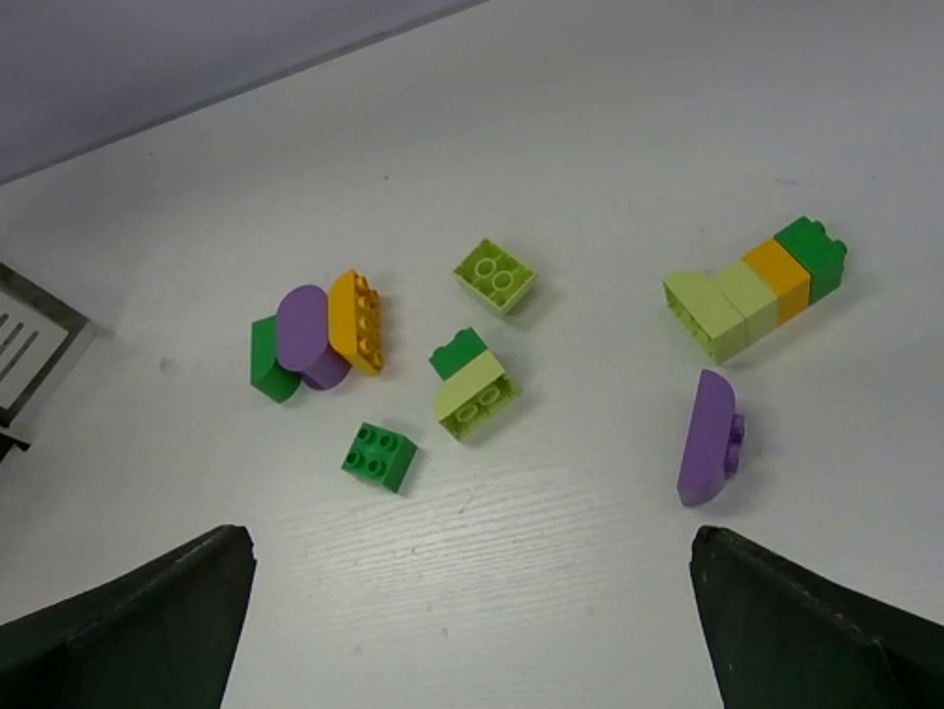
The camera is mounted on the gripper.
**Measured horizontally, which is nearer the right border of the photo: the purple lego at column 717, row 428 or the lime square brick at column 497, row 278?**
the purple lego

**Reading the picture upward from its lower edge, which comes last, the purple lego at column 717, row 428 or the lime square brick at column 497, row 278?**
the lime square brick

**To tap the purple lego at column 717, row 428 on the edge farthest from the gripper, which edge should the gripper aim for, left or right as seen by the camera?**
right

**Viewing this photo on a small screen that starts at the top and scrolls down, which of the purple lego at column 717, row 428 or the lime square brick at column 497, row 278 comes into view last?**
the purple lego

